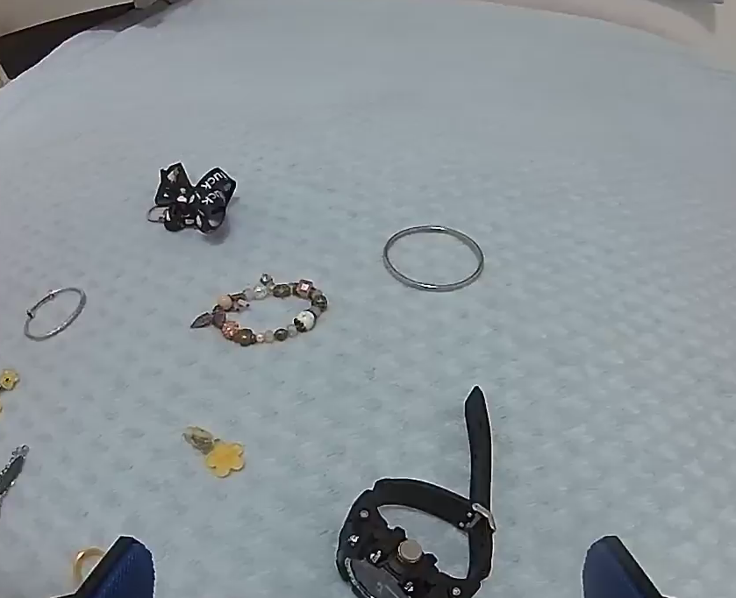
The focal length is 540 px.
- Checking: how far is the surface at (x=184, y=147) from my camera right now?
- about 0.520 meters
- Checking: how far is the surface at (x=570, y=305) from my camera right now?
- about 0.364 meters
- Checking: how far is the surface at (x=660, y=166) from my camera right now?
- about 0.555 meters
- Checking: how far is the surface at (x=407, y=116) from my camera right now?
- about 0.572 meters
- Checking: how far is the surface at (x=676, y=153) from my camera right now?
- about 0.591 meters
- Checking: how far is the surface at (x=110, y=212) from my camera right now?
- about 0.438 meters
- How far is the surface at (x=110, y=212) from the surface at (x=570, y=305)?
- about 0.385 meters
